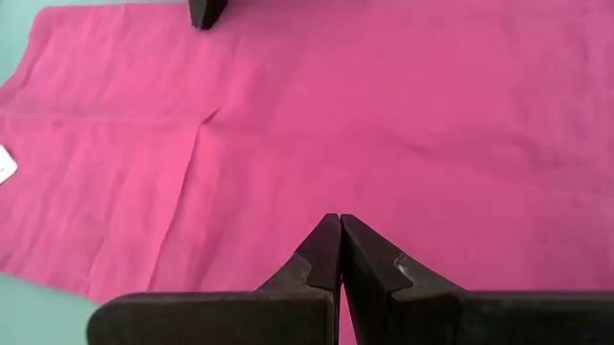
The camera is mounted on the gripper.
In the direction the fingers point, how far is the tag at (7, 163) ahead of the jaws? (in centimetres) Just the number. 11.9
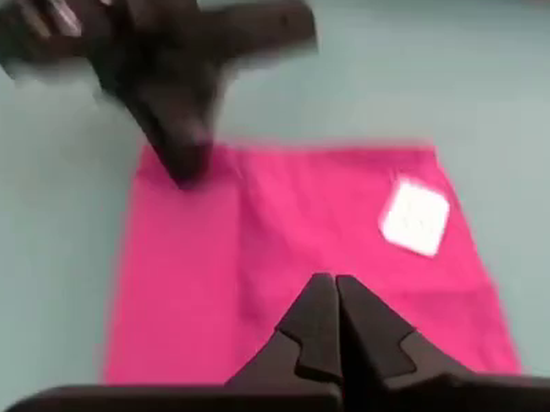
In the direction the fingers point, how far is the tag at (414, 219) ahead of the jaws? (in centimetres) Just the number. 20.6
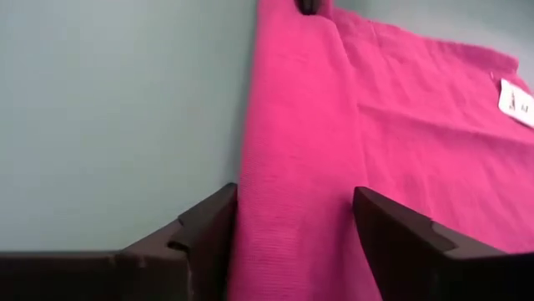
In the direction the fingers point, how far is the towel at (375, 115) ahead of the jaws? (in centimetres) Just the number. 6.2
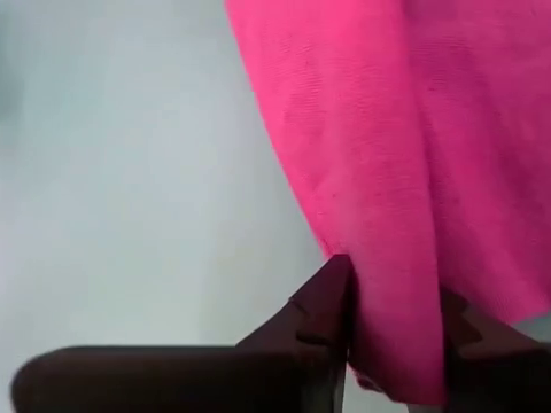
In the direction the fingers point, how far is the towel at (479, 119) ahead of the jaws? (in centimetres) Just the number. 2.4
